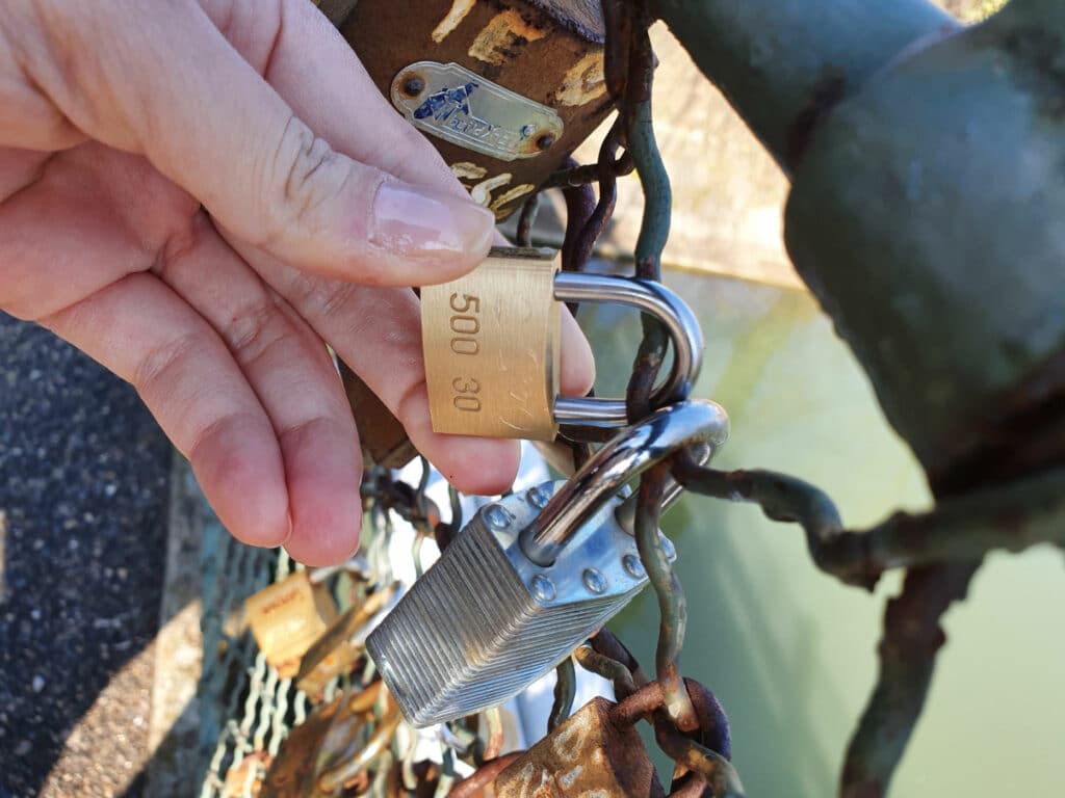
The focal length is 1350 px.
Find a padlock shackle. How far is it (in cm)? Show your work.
Pixel: (620, 472)
Edge pixels: (522, 546), (716, 403)
Size in the image = sqrt((716 - 522)**2 + (546 - 403)**2) = 241 px
Physical size ~ 3.4 cm
Depth = focal length * physical size / size in the image = 1350 * 3.4 / 241 = 19.0 cm
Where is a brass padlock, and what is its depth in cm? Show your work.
Pixel: (524, 345)
Edge pixels: (426, 355), (699, 329)
Size in the image = sqrt((699 - 426)**2 + (355 - 329)**2) = 274 px
Physical size ~ 4.3 cm
Depth = focal length * physical size / size in the image = 1350 * 4.3 / 274 = 21.2 cm
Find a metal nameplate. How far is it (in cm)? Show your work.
Pixel: (473, 112)
Edge pixels: (392, 82), (556, 139)
Size in the image = sqrt((556 - 392)**2 + (139 - 82)**2) = 174 px
Physical size ~ 3.3 cm
Depth = focal length * physical size / size in the image = 1350 * 3.3 / 174 = 25.6 cm
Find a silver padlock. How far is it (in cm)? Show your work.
Pixel: (529, 579)
Edge pixels: (398, 703), (711, 403)
Size in the image = sqrt((711 - 398)**2 + (703 - 403)**2) = 434 px
Physical size ~ 6.8 cm
Depth = focal length * physical size / size in the image = 1350 * 6.8 / 434 = 21.2 cm
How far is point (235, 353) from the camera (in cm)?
26.3
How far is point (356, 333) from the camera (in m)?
0.253
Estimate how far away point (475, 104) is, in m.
0.255
